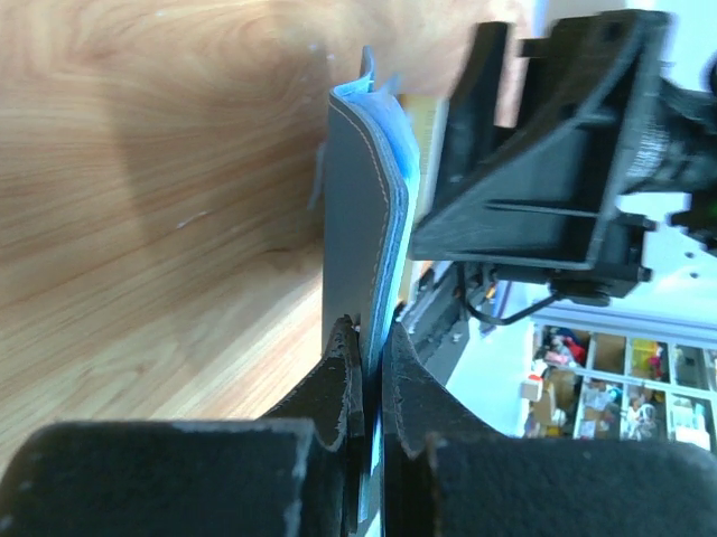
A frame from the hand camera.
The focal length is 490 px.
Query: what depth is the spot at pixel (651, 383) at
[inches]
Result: 184 inches
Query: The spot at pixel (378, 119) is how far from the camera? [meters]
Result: 0.12 meters
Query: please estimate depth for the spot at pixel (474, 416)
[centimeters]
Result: 8 centimeters
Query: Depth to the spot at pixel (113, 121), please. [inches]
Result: 6 inches
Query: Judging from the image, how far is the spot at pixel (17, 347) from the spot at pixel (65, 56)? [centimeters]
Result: 8 centimeters
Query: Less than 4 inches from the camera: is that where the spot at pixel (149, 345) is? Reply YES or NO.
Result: NO
